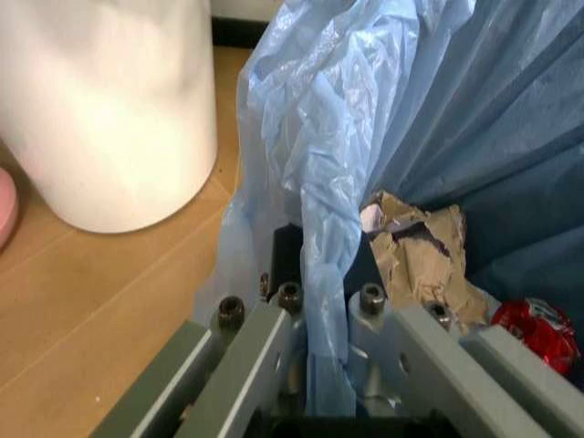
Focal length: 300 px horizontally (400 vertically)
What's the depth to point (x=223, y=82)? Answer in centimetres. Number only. 76.0
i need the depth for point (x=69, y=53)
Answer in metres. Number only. 0.324
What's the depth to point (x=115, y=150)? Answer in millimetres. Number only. 414
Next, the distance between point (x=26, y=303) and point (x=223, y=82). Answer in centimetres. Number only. 53.5
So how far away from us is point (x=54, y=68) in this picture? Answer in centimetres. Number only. 33.0
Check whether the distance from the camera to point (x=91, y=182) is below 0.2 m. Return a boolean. false
